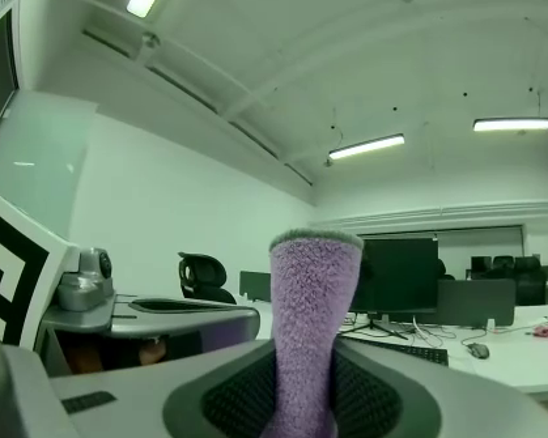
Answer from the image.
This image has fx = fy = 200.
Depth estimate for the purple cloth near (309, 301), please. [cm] 9.0 cm
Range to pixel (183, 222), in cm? 249.3 cm
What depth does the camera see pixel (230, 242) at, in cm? 296.6 cm
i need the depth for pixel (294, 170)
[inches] 179.5 in
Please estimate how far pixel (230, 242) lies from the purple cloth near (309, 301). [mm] 2969 mm
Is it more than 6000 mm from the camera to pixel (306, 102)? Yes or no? No
